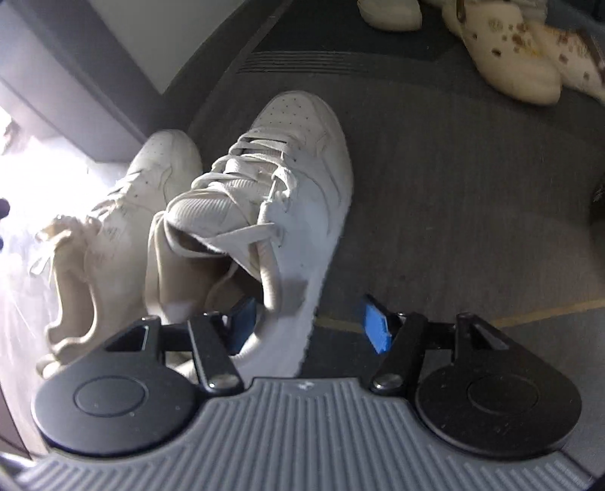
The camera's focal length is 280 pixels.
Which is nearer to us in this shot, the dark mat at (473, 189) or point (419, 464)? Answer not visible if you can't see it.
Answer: point (419, 464)
